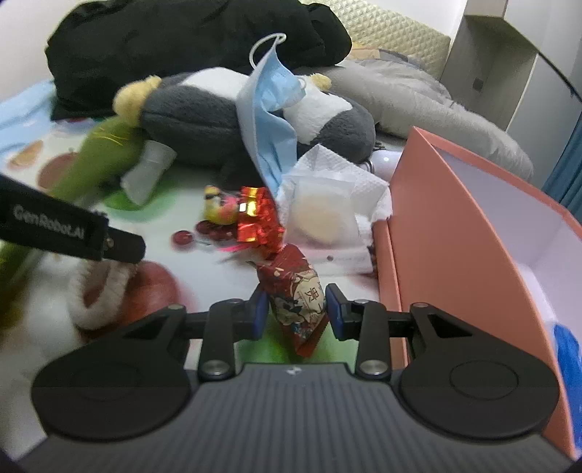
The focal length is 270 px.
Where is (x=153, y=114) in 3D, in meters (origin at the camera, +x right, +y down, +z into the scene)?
(-0.136, -0.106, 0.216)

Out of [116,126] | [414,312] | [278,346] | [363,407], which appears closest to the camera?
[363,407]

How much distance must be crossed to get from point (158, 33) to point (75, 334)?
477 millimetres

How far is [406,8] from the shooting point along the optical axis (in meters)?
1.267

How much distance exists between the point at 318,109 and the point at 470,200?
0.205 meters

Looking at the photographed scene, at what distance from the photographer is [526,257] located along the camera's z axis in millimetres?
306

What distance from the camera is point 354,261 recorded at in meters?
0.239

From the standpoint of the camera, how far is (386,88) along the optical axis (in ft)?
1.556

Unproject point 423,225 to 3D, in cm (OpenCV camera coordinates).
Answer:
(9.3, 0.0, 18.1)

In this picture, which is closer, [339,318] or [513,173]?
[339,318]

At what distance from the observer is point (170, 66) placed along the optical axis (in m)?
0.346

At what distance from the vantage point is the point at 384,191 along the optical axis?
27.6 centimetres

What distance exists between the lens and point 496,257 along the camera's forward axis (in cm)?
9.7

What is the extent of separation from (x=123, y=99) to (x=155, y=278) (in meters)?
0.184

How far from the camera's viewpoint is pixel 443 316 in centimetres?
7.9

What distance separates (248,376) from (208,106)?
24.2 centimetres

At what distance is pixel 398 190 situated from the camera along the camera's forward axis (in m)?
0.254

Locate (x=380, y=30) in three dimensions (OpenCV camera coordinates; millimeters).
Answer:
(546, -1257, 1345)

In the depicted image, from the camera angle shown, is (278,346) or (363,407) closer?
(363,407)

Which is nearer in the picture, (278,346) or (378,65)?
(278,346)

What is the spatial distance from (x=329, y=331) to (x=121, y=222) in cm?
20.1

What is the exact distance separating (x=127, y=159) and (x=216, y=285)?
0.536 feet

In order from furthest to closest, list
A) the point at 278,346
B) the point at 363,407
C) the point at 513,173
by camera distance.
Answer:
the point at 513,173
the point at 278,346
the point at 363,407
